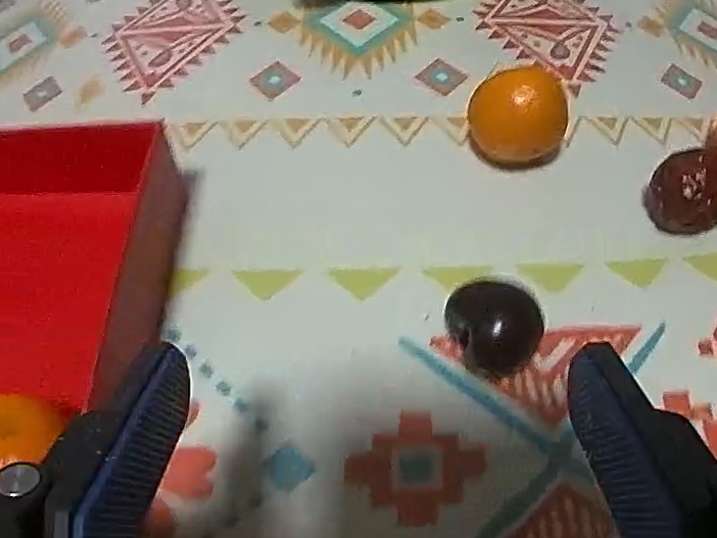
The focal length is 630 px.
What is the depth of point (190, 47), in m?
0.282
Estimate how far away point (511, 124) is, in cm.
20.9
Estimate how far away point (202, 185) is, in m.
0.225
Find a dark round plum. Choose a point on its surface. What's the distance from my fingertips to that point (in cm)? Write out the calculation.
Where the fingertips would meet: at (378, 346), depth ≈ 13.1 cm
Dark round plum: at (492, 325), depth ≈ 16.3 cm
Forward = object depth - fingertip depth = 16.3 - 13.1 = 3.2 cm
Right of the fingertips ≈ 3.0 cm
Down from the fingertips ≈ 0.3 cm
Total distance = sqrt(forward^2 + right^2 + down^2) = sqrt(3.2^2 + 3.0^2 + 0.3^2) = 4.4 cm
